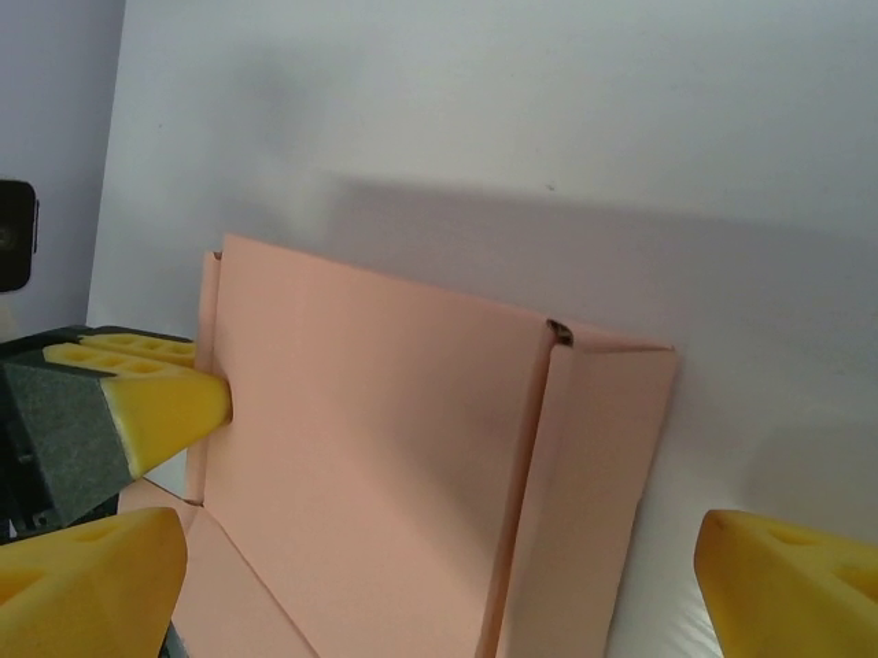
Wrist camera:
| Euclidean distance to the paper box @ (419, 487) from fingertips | 0.6 inches |
